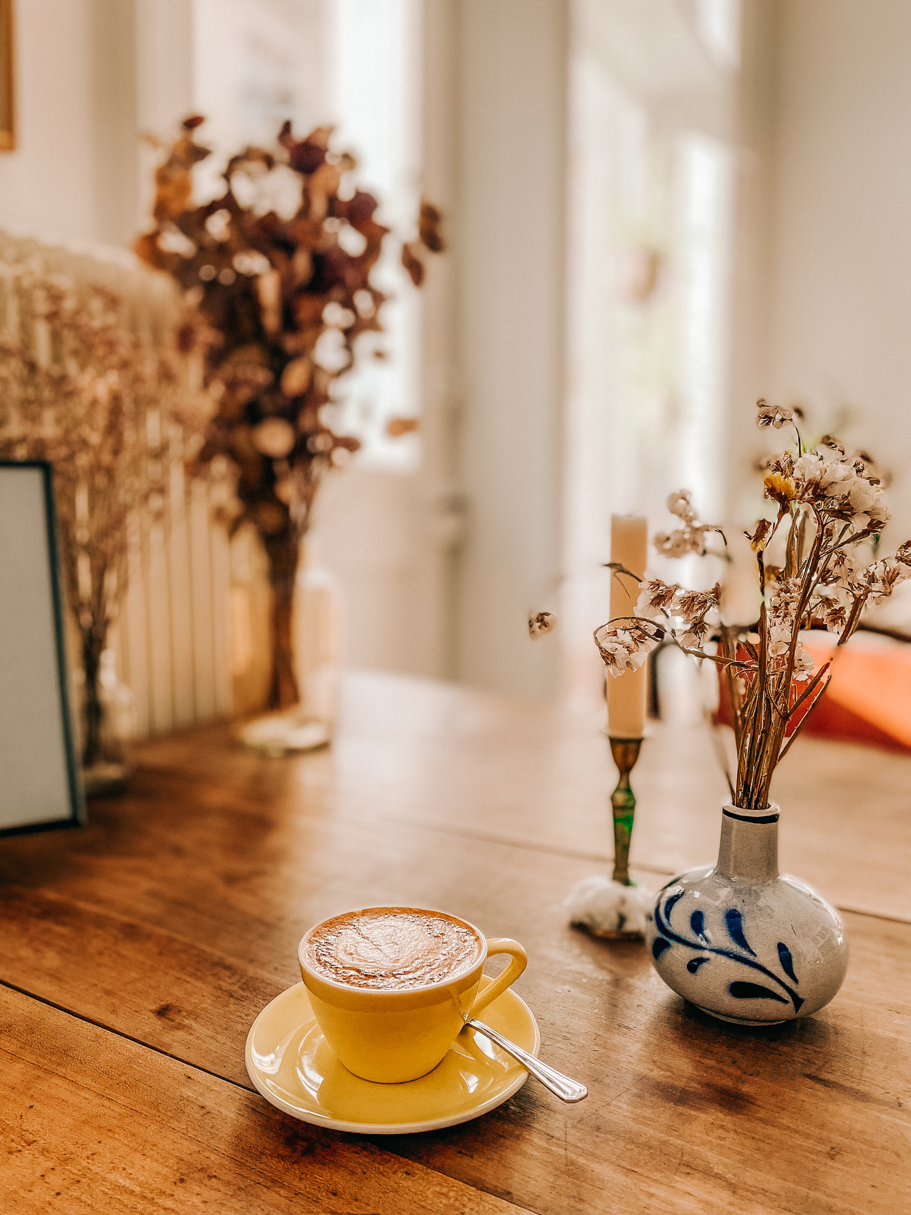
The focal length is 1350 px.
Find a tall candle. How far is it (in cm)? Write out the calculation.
Pixel: (624, 605)
Endpoints: (624, 737), (629, 515)
Size in pixels = √((629 - 624)² + (737 - 515)²) = 222 px
Actual size ≈ 13.4 cm
Distance = focal length · actual size / size in pixels = 1350 · 13.4 / 222 = 81.5 cm
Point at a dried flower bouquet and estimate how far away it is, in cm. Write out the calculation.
Pixel: (276, 325)
Endpoints: (281, 132), (286, 705)
Size in pixels = √((286 - 281)² + (705 - 132)²) = 573 px
Actual size ≈ 49.7 cm
Distance = focal length · actual size / size in pixels = 1350 · 49.7 / 573 = 117.1 cm
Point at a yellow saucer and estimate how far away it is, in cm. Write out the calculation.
Pixel: (384, 1104)
Endpoints: (248, 1071), (527, 1073)
Size in pixels = √((527 - 248)² + (1073 - 1071)²) = 279 px
Actual size ≈ 13.5 cm
Distance = focal length · actual size / size in pixels = 1350 · 13.5 / 279 = 65.3 cm
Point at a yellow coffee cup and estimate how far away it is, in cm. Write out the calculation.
Pixel: (405, 1012)
Endpoints: (322, 1029), (524, 969)
Size in pixels = √((524 - 322)² + (1029 - 969)²) = 211 px
Actual size ≈ 9.9 cm
Distance = focal length · actual size / size in pixels = 1350 · 9.9 / 211 = 63.3 cm
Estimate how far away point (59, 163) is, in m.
1.319
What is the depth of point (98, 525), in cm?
115.8
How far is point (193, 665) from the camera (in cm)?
138.1
